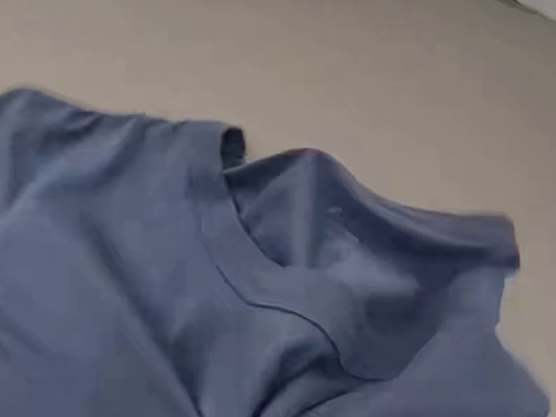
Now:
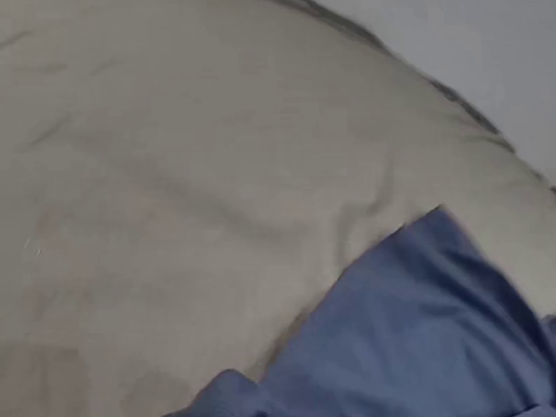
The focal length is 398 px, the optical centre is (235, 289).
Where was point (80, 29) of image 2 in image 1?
[175, 89]
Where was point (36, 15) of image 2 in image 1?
[96, 79]
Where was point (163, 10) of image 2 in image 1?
[279, 19]
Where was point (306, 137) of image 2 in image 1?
out of view
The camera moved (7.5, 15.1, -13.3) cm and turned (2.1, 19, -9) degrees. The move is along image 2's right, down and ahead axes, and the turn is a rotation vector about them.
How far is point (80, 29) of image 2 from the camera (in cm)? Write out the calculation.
Match in image 1: (175, 89)
Lens distortion: too large to triangulate
Depth ≈ 36.0 cm
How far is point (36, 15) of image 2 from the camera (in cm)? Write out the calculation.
Match in image 1: (96, 79)
Lens distortion: too large to triangulate
Depth ≈ 35.0 cm
